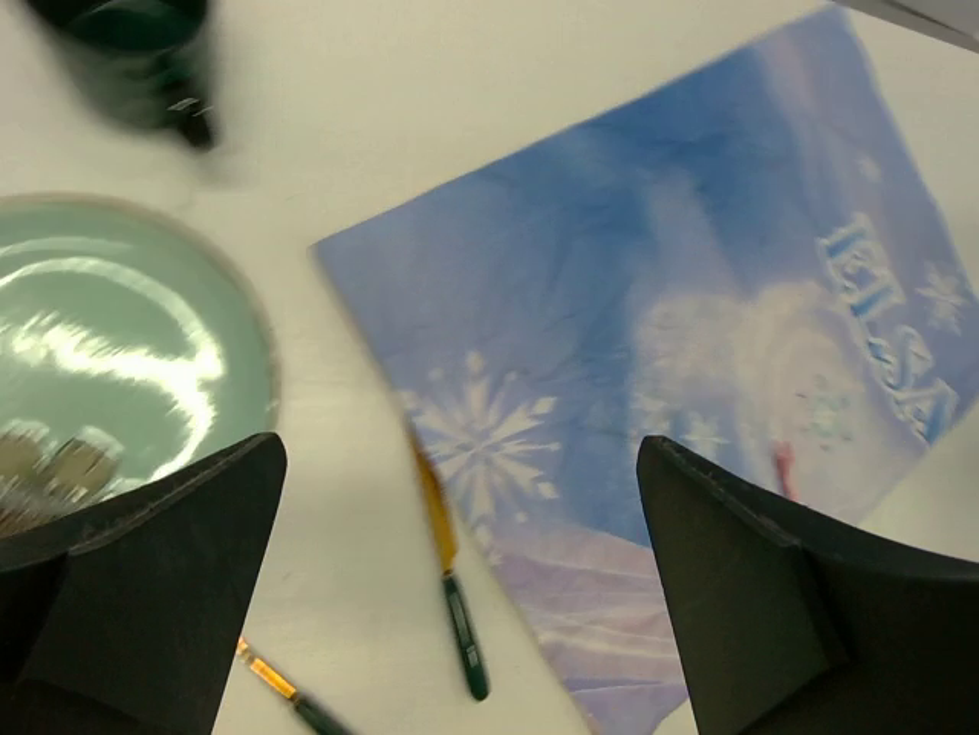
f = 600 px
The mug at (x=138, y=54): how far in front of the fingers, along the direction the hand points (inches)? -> 8.0 in
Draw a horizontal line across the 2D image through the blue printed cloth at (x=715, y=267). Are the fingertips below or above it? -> below
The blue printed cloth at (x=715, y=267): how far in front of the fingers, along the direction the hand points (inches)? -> 11.6 in
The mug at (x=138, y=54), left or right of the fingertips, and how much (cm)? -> left: 15.4 cm
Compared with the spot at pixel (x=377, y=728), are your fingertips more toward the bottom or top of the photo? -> top
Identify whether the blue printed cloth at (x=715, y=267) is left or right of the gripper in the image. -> right
